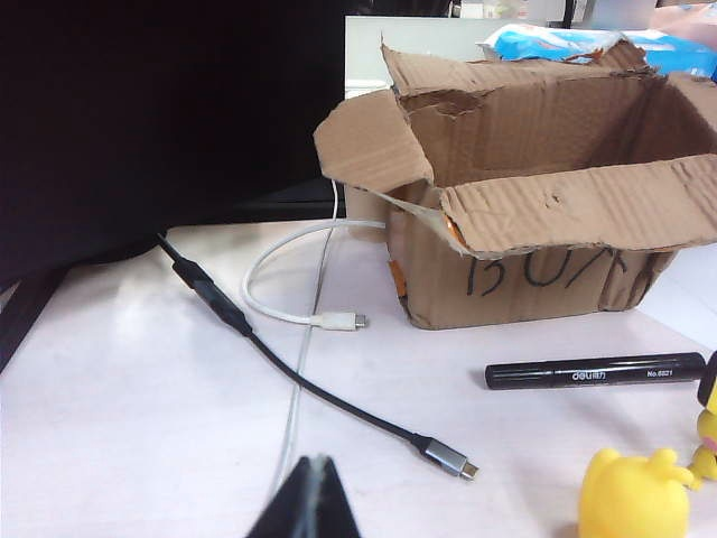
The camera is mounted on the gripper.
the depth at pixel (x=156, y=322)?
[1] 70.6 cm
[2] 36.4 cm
2
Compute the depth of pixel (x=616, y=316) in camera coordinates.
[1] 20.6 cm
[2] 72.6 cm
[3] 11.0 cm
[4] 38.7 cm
4
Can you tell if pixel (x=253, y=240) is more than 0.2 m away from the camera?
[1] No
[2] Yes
2
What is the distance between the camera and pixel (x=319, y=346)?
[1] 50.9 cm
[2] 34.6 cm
2
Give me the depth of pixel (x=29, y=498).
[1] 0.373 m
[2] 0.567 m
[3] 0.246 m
3
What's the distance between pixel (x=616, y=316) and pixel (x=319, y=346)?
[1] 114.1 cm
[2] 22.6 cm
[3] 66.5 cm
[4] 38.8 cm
2
